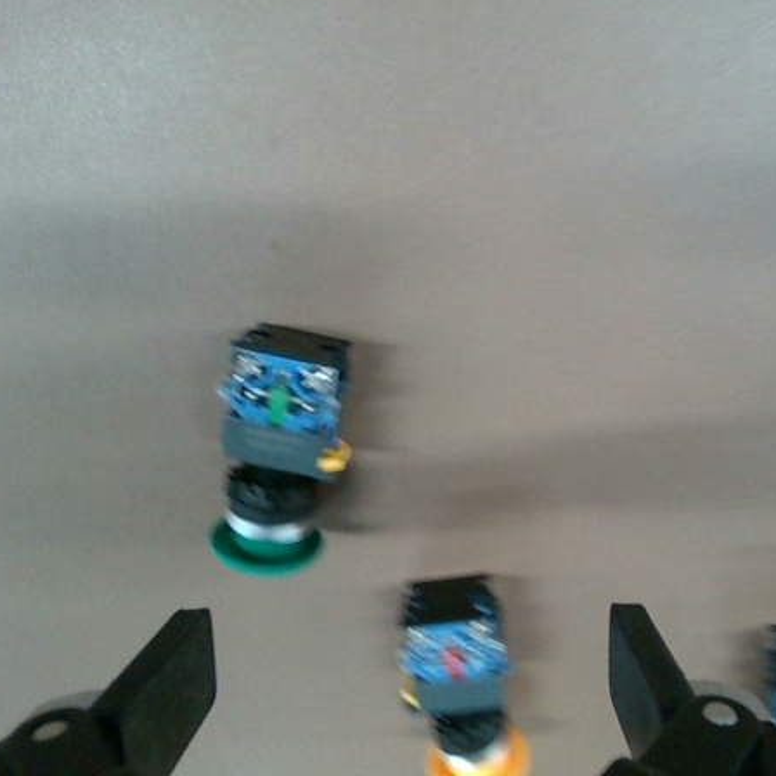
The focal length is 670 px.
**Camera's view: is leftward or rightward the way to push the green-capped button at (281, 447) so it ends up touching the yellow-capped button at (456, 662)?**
rightward

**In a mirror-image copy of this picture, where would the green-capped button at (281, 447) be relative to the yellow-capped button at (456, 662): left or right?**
right

